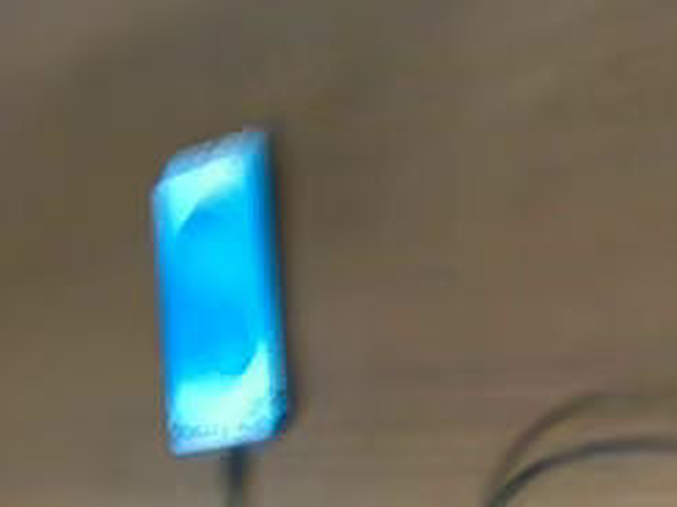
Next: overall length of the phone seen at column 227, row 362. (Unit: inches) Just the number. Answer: 6.7
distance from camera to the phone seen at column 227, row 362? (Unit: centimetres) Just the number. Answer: 47.2
